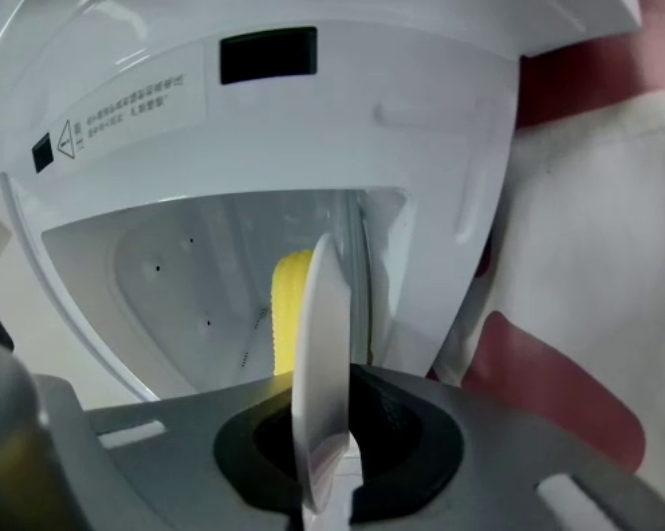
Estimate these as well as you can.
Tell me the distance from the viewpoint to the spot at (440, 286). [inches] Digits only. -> 2.8
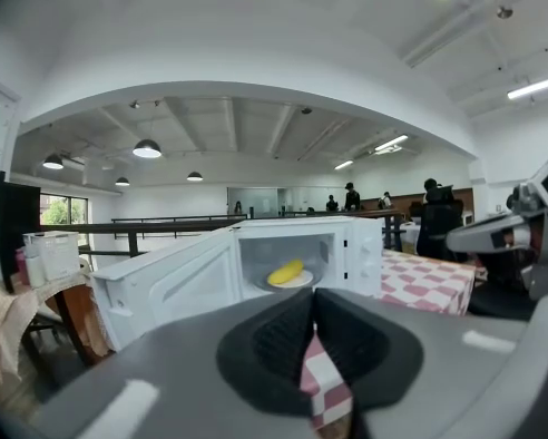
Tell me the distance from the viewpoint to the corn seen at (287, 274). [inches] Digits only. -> 21.4
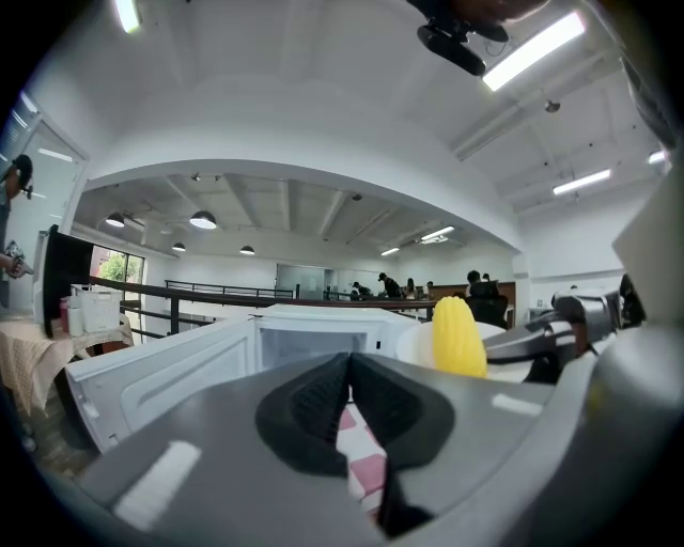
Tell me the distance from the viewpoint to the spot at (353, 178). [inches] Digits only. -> 55.8
